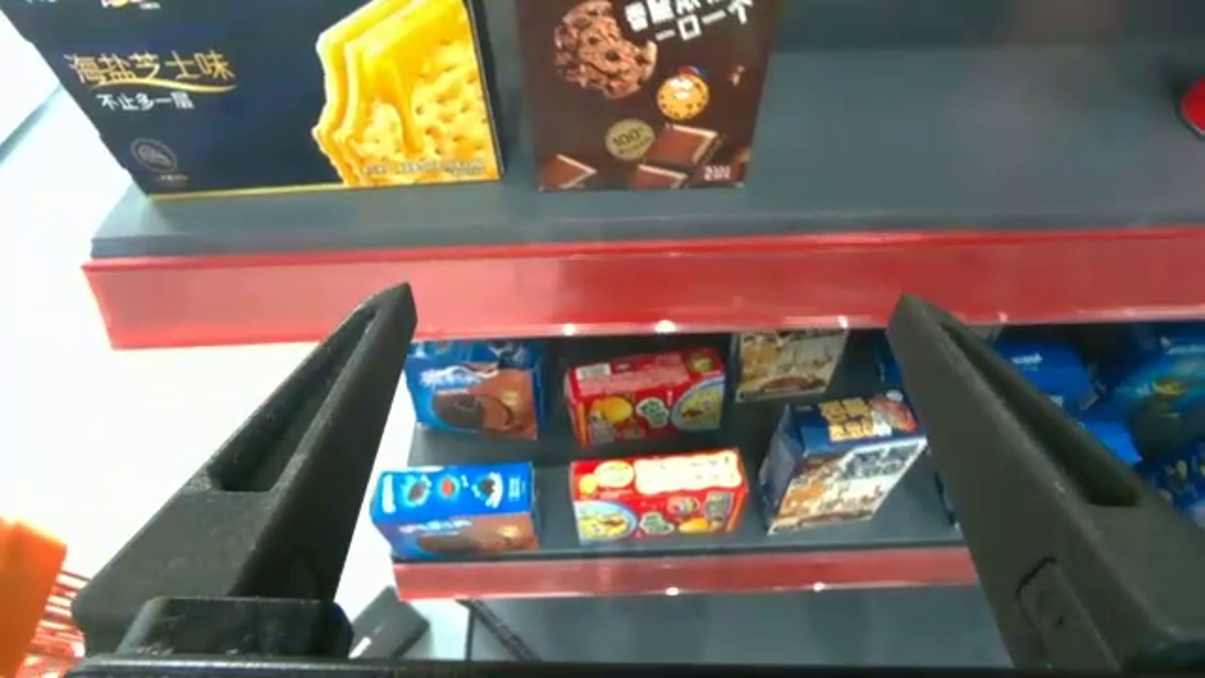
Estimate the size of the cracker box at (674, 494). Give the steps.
Actual size ≈ 14.6 cm
Edges: (575, 503), (746, 489)
Size in the image = √((746 - 575)² + (503 - 489)²) = 172 px
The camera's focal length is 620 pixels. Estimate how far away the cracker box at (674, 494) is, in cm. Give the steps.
Distance from the camera = focal length × actual size / size in the image = 620 × 14.6 / 172 = 52.6 cm
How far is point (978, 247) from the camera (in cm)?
25.5
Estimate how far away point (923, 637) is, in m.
0.836
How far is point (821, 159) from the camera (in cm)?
27.8
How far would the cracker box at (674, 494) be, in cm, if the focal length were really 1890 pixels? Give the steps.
Distance from the camera = focal length × actual size / size in the image = 1890 × 14.6 / 172 = 160.4 cm
